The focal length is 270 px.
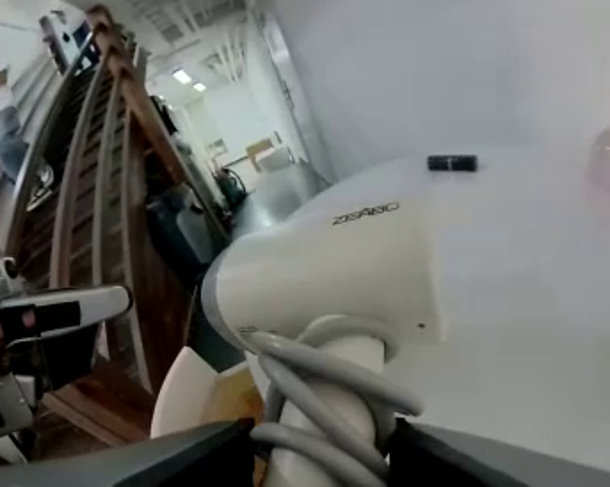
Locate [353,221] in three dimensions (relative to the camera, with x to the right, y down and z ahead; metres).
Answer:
(0.018, -0.009, 0.103)

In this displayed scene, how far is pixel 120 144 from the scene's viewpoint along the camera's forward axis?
167.8 cm

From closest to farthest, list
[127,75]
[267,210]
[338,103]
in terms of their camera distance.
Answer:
[338,103], [127,75], [267,210]

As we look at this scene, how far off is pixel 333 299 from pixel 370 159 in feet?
4.883

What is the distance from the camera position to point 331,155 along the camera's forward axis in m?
2.219

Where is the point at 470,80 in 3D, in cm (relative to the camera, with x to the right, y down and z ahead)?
(39.5, -42.0, 56.6)

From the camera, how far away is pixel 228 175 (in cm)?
357.9

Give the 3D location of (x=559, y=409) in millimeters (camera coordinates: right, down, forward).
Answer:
(139, 85, 92)

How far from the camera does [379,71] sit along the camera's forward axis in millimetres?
962

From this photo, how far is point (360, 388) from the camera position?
7.0 centimetres

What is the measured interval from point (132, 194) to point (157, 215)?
203 millimetres

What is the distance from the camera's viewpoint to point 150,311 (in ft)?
3.868

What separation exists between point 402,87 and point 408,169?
2.080 ft

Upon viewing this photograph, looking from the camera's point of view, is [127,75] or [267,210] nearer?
[127,75]

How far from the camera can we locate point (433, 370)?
14.7 cm

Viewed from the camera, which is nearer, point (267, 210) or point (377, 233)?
point (377, 233)

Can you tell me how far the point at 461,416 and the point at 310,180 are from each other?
129.17 inches

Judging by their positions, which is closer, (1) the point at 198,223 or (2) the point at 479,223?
(2) the point at 479,223

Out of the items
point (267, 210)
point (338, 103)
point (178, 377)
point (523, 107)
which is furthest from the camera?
point (267, 210)

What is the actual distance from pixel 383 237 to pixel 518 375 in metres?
0.128

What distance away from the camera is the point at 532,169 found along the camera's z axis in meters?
0.301

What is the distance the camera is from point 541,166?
0.989ft

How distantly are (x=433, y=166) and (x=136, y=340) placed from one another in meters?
1.238
